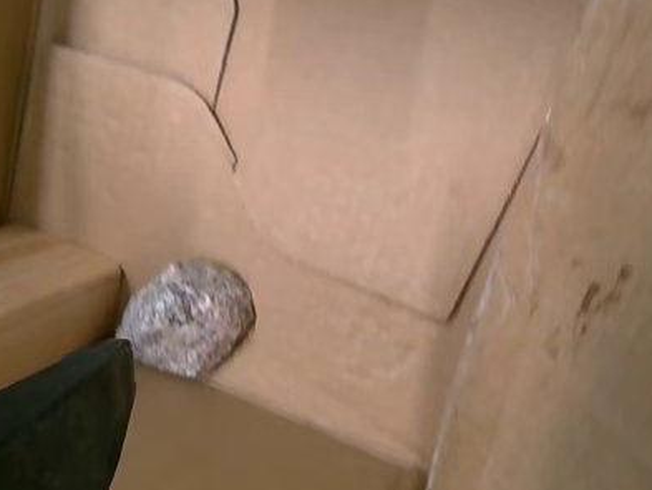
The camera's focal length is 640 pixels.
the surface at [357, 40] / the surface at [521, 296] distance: 145 mm
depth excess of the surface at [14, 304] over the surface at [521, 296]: 101 mm
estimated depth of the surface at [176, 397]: 275 mm
